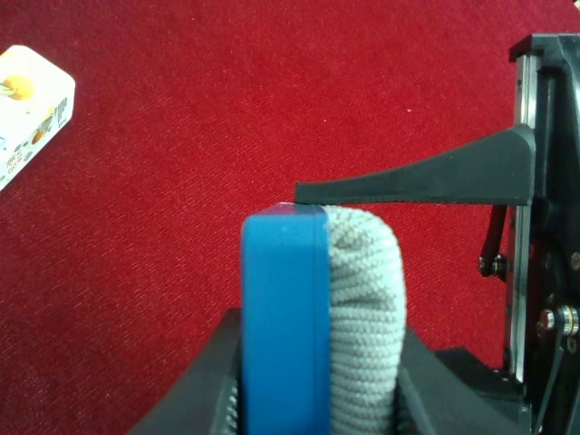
Q: How far back from the lens is the small white printed box at <27, 109>?
a. 18.1 cm
b. 50.4 cm
c. 10.9 cm
d. 30.2 cm
A: d
Q: Give the 3D distance separating the point at <464, 393> and the small white printed box at <27, 109>.
a. 5.9 cm
b. 17.1 cm
c. 29.0 cm
d. 10.1 cm
A: c
Q: From the camera, how far is the point at <373, 404>?
a. 8.6 cm
b. 17.8 cm
c. 4.1 cm
A: a
Q: Depth estimate for the point at <211, 256>, please.
a. 107.5 cm
b. 20.7 cm
c. 62.1 cm
d. 35.8 cm
A: d
Q: What's farther from the viewpoint: the point at <242, 167> or the point at <111, 362>?
a. the point at <242, 167>
b. the point at <111, 362>
A: a
